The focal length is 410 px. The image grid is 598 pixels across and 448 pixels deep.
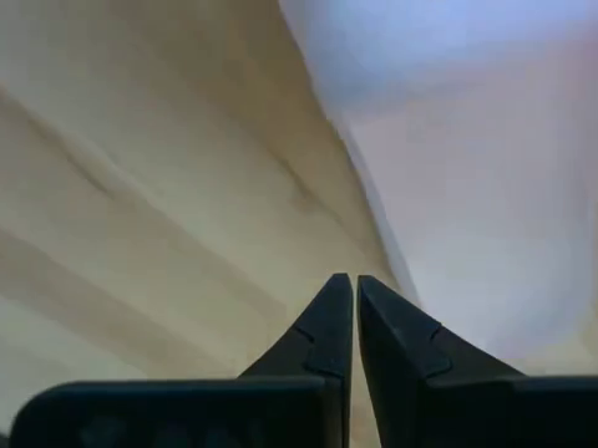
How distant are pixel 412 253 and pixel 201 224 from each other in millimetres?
92

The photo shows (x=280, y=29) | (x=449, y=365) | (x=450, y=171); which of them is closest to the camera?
(x=449, y=365)

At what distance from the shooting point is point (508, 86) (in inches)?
5.88

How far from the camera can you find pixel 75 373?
0.611 ft

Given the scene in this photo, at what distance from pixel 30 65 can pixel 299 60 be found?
0.085 metres

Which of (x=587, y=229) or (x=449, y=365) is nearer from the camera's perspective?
(x=449, y=365)

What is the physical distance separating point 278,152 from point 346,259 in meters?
0.056

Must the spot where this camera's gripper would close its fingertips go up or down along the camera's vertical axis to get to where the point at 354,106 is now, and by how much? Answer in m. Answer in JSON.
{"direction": "up", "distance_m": 0.062}

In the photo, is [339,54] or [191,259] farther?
[191,259]

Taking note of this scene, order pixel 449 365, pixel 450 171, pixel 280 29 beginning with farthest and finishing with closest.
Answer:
pixel 450 171, pixel 280 29, pixel 449 365

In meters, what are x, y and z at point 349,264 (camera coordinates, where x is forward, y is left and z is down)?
(0.177, -0.022, 0.018)

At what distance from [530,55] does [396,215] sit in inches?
3.10

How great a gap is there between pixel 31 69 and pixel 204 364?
0.446 feet

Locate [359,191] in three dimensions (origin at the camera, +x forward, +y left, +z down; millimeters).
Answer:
(162, -25, -13)

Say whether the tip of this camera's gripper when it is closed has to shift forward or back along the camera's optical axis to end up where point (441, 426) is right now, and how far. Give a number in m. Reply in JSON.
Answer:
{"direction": "back", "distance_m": 0.059}

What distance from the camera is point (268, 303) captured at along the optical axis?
18.1 centimetres

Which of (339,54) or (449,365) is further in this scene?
(339,54)

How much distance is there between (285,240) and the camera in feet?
0.554

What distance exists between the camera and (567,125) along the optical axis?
159 mm

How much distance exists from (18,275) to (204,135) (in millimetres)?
93

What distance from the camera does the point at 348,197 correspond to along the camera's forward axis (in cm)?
16.3

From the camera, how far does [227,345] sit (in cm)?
18.9

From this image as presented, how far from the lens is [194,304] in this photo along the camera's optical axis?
0.177 meters

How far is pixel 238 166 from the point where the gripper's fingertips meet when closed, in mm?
72

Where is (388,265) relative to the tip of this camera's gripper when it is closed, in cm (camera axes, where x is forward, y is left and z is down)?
(7.2, -2.3, 0.0)

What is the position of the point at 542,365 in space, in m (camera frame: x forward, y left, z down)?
(0.222, -0.140, 0.081)

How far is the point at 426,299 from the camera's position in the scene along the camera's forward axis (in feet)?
0.628
